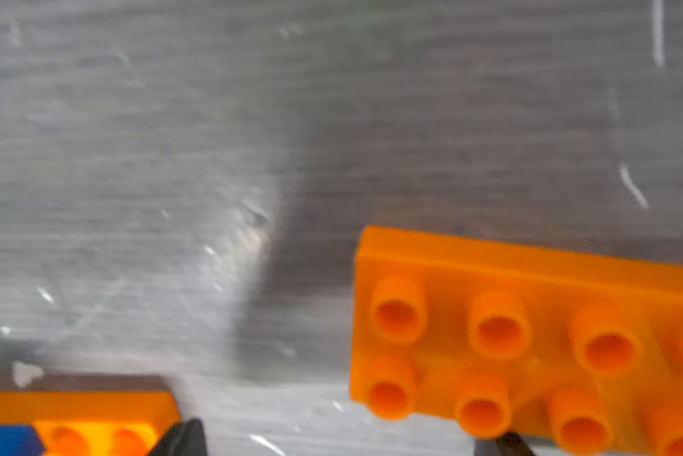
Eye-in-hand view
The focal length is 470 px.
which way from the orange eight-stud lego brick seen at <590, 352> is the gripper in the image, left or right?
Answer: left
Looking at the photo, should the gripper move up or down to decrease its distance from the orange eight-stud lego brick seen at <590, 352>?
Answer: up
